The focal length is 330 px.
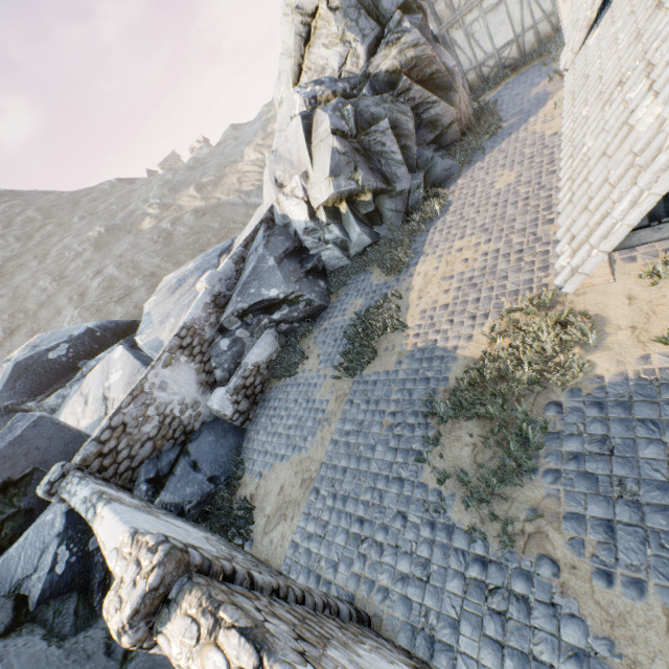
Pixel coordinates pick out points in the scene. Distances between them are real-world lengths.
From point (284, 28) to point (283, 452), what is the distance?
15.4 m

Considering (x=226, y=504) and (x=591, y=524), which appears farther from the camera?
(x=226, y=504)

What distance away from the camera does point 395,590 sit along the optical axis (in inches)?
182

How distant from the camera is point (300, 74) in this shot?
1317cm

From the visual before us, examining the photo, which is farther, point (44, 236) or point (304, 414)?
point (44, 236)

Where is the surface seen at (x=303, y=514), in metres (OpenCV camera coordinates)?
(-0.59, 3.47, 6.43)

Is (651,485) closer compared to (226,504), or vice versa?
(651,485)

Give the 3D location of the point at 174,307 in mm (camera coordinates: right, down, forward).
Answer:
(-6914, -1149, 14414)

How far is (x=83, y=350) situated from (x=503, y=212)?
1787 centimetres

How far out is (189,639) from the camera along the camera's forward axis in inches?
97.7

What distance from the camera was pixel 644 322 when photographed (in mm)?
4781

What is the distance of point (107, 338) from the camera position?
1616 cm

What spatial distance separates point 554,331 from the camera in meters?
5.41

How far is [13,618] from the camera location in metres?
5.84

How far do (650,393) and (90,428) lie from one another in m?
13.8

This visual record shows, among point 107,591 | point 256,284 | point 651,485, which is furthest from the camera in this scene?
point 256,284

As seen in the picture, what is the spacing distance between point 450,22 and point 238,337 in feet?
51.8

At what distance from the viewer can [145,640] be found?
8.96 ft

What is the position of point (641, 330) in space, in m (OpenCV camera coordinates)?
(4.35, -0.05, 4.74)

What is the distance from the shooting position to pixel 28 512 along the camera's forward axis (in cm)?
806

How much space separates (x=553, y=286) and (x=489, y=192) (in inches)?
182

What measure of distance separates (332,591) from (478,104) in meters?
17.6

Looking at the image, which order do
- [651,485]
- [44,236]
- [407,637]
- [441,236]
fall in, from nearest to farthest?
[651,485] < [407,637] < [441,236] < [44,236]
